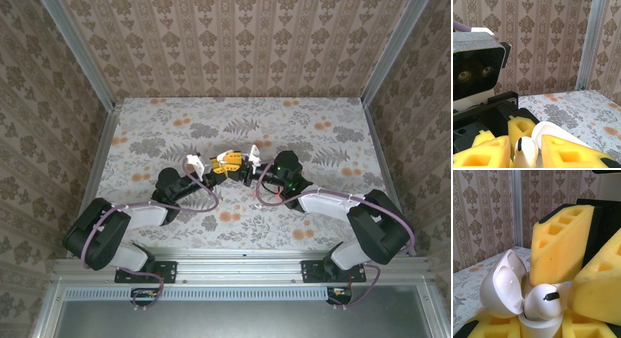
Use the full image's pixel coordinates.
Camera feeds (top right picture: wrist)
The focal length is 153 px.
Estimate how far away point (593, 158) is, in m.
0.063
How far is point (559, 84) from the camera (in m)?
0.801
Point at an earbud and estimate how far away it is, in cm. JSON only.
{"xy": [524, 156], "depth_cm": 8.6}
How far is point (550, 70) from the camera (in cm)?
75.5
